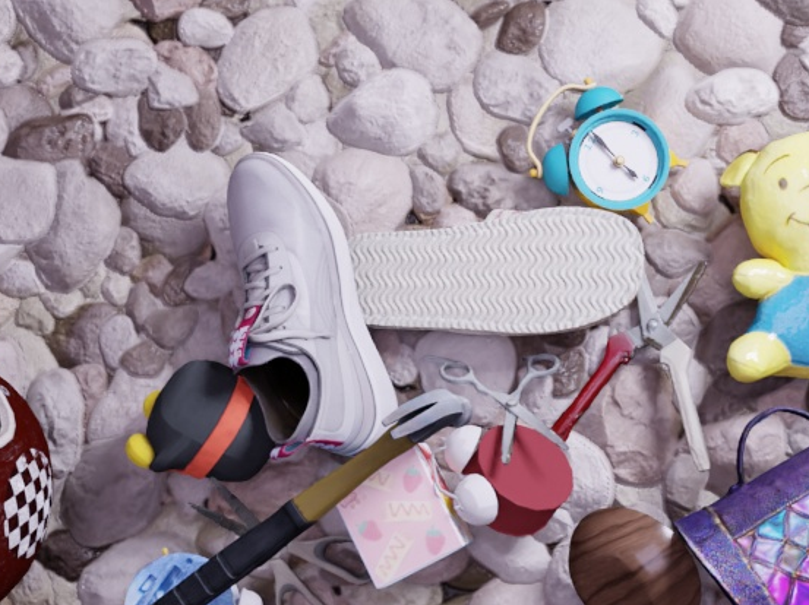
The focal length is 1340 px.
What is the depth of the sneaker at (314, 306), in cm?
107.0
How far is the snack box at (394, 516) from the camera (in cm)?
108.2
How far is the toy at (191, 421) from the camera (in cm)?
109.6
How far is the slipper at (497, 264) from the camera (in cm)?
111.5
